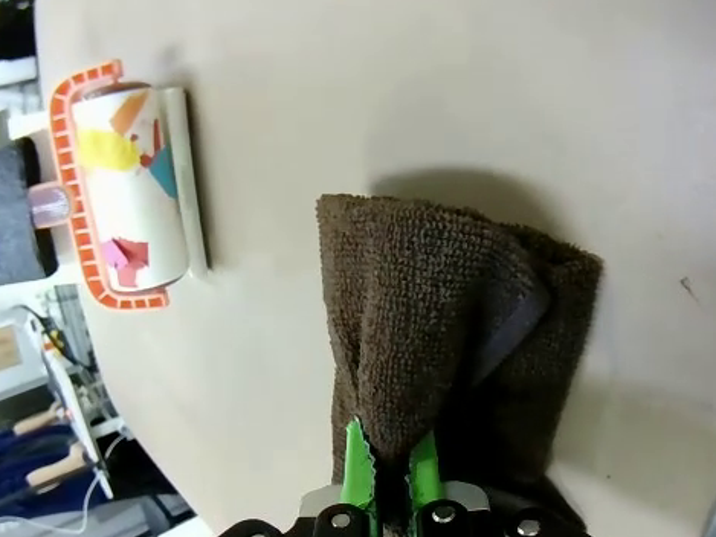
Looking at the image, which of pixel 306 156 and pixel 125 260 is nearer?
pixel 306 156

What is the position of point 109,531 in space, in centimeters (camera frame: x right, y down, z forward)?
(-150.2, 155.9, 285.0)

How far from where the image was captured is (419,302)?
0.12m

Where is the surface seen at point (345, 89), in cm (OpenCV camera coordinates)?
(-0.5, -6.4, 19.3)

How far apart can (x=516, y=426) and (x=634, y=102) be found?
0.301 ft

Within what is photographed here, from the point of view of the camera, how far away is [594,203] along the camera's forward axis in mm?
131

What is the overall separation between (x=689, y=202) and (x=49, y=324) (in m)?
2.23

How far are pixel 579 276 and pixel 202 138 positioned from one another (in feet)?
0.73

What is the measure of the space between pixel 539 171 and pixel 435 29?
0.05 meters

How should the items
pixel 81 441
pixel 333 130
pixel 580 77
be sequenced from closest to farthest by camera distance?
pixel 580 77
pixel 333 130
pixel 81 441

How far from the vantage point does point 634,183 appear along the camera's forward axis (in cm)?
12.2

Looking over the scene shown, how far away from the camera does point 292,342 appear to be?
27.1 centimetres

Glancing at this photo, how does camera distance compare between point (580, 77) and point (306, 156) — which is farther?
point (306, 156)

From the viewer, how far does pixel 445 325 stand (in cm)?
12.5

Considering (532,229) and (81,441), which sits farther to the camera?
(81,441)

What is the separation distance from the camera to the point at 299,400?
0.28 m

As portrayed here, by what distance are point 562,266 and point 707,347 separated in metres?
0.04

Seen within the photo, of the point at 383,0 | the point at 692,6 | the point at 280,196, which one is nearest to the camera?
the point at 692,6

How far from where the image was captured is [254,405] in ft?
1.09

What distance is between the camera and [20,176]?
0.910ft

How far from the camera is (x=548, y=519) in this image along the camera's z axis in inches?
3.59

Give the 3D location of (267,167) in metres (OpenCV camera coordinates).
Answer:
(-0.040, -0.046, 0.245)

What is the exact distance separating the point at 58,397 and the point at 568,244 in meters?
2.64
